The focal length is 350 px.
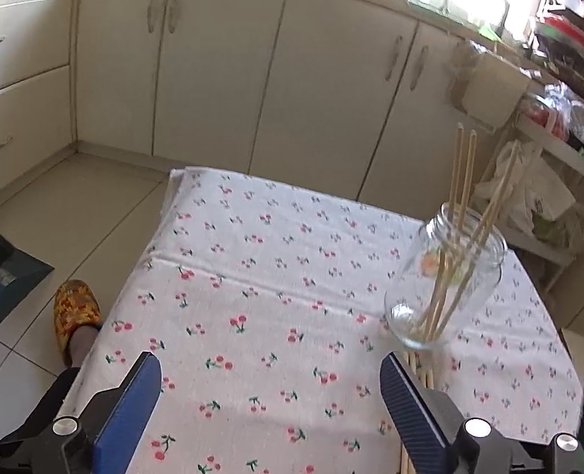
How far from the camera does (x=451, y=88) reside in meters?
0.867

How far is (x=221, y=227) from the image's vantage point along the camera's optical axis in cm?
36.0

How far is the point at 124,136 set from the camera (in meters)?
1.146

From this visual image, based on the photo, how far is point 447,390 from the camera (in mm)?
263

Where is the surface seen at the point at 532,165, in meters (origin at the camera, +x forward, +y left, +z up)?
(0.745, -0.641, 0.204)

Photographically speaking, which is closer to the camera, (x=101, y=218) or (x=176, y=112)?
(x=101, y=218)

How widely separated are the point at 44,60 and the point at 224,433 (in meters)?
1.258

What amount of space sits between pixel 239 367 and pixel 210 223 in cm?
17.3

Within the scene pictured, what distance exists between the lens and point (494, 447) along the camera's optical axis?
0.060 metres

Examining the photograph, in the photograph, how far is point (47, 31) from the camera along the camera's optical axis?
787 mm

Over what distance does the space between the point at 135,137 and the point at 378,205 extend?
89.8 cm

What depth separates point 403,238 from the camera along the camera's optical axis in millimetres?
438

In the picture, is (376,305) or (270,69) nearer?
(376,305)

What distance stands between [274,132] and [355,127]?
257 mm

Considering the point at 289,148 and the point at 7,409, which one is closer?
the point at 7,409

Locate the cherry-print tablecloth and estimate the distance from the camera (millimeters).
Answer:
(260, 283), 312 millimeters

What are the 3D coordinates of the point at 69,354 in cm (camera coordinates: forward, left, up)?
(53.8, 42.8, -22.0)

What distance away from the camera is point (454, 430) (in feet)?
0.231

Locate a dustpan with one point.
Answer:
[2, 266]

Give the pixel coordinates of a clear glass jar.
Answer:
(445, 289)
